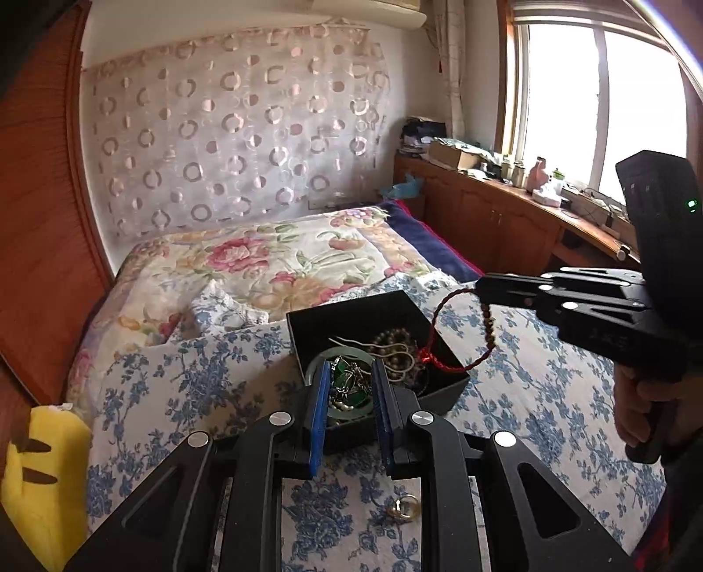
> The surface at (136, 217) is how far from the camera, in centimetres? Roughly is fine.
roughly 148 cm
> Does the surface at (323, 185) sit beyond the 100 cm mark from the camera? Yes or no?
yes
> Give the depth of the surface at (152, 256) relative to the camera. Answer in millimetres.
roughly 966 mm
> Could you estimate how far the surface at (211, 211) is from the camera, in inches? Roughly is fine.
roughly 69 in
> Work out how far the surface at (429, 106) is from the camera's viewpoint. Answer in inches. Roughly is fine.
roughly 72 in
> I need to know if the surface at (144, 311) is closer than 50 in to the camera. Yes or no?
yes
